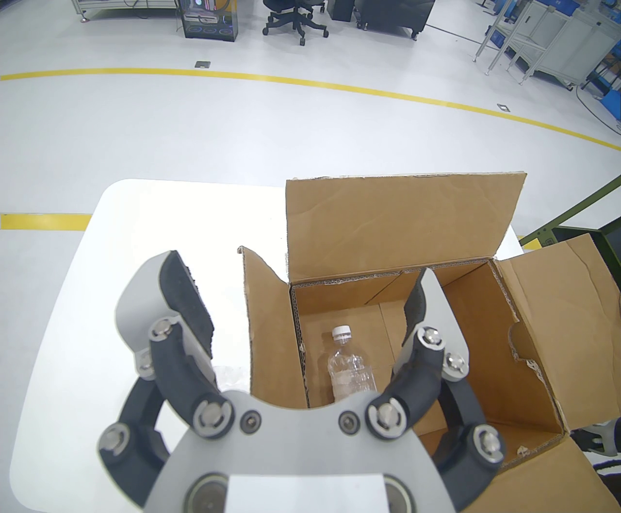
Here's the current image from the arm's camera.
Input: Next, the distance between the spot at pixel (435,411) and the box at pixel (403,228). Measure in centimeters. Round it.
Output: About 33 centimeters.
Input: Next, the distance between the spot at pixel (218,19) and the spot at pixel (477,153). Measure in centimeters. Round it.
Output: About 249 centimeters.
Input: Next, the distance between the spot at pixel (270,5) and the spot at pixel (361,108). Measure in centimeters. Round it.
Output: About 149 centimeters.
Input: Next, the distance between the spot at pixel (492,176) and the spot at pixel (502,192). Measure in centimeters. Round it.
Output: About 3 centimeters.
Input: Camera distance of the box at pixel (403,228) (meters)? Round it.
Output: About 0.27 meters.
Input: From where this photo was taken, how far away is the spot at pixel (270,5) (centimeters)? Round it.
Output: About 207 centimeters.
